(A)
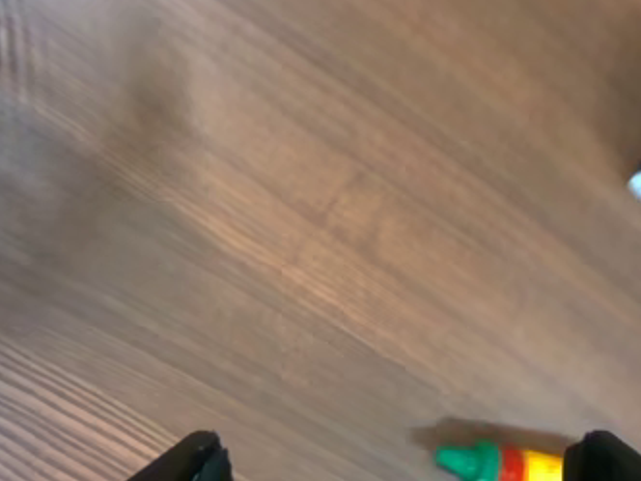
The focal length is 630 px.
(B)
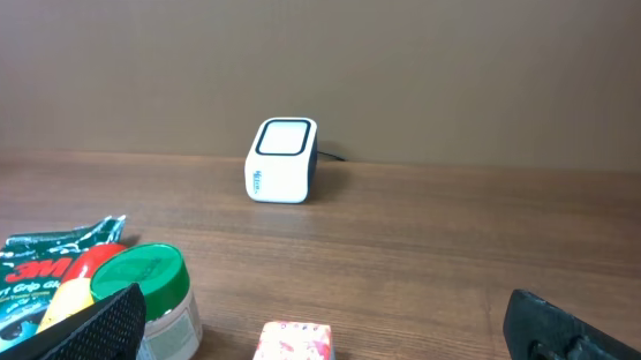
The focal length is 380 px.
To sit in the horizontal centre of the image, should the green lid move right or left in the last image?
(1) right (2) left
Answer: 1
